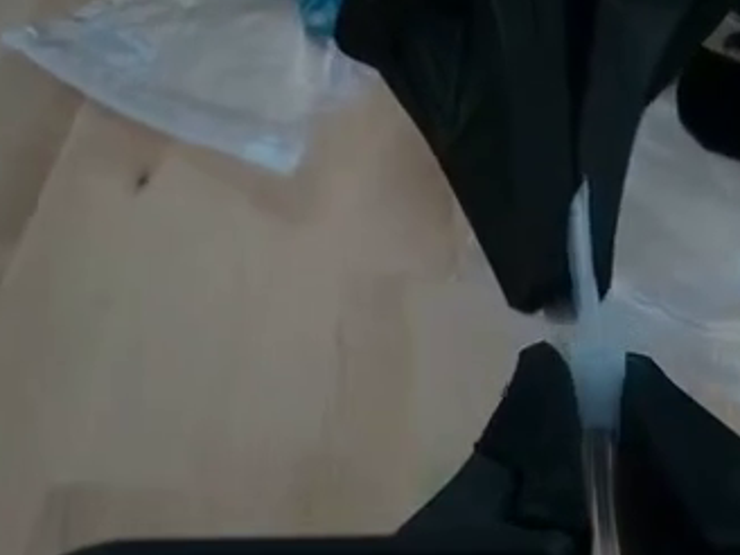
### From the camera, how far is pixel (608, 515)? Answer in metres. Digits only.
0.089

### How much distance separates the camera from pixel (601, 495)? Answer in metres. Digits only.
0.089

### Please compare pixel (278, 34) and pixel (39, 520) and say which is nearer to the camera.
pixel (39, 520)

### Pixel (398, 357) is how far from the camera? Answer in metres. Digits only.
0.290

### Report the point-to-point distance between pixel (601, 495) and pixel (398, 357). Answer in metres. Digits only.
0.202

